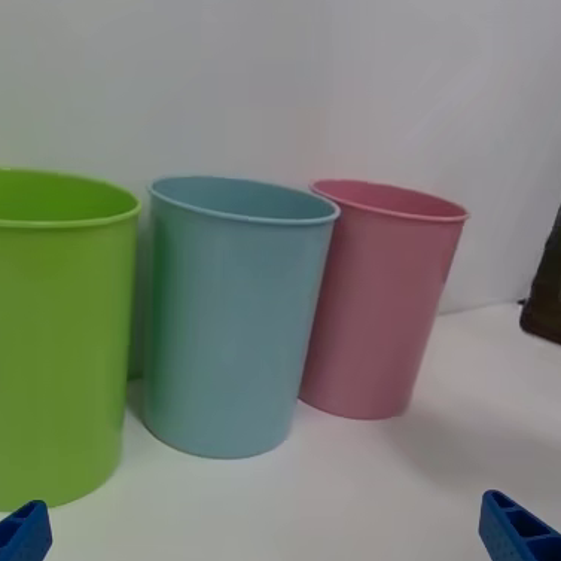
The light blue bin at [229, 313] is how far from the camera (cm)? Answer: 45.3 cm
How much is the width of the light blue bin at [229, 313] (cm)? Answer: 14.1 cm
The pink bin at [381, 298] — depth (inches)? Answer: 22.2 in
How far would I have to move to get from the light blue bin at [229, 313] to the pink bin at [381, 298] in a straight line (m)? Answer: 0.178 m
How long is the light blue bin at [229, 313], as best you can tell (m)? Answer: 0.269 m
